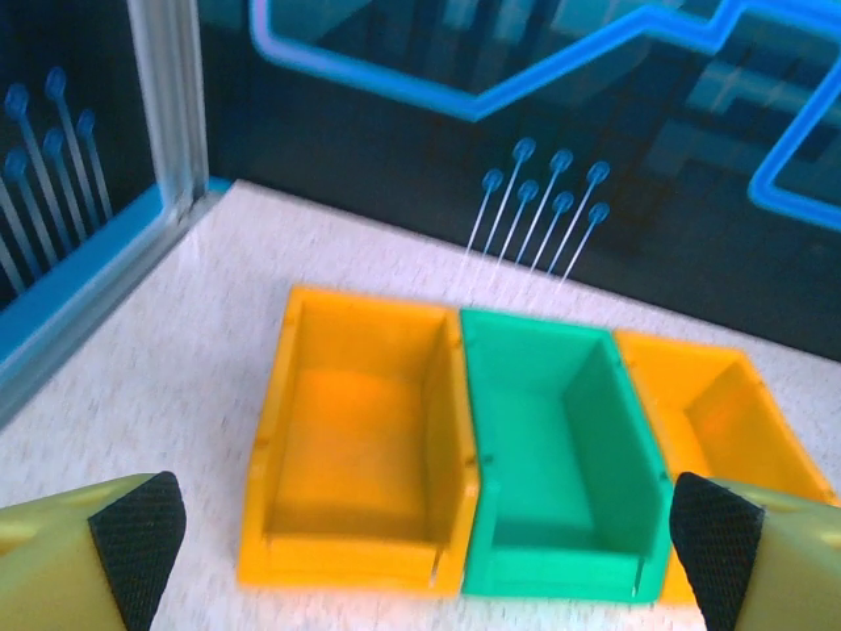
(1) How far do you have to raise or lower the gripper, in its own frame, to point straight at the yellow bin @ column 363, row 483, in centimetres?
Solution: 18.6 centimeters down
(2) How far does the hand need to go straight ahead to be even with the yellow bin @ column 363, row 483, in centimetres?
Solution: 18.8 centimeters
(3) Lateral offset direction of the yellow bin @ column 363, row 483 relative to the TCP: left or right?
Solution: left
